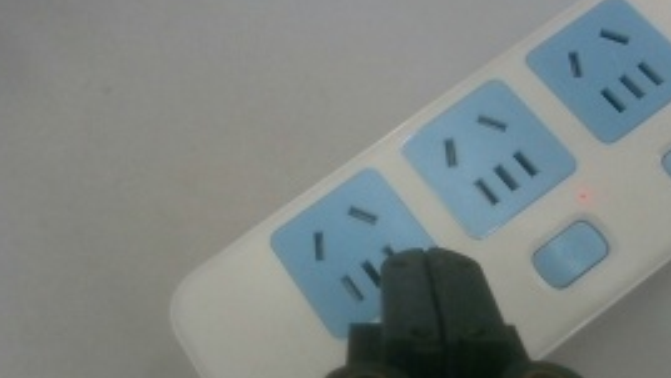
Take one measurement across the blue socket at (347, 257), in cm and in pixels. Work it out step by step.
Physical size: about 3.4 cm
Edges: (302, 292), (409, 210)
Apparent size = sqrt((409 - 302)^2 + (292 - 210)^2) = 135 px
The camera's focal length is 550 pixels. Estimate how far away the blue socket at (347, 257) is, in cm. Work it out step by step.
Distance from the camera = focal length * physical size / apparent size = 550 * 3.4 / 135 = 13.9 cm
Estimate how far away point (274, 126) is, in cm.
18.4
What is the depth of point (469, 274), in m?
0.098
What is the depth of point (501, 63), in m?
0.148
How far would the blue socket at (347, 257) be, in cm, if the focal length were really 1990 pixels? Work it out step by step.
Distance from the camera = focal length * physical size / apparent size = 1990 * 3.4 / 135 = 50.1 cm
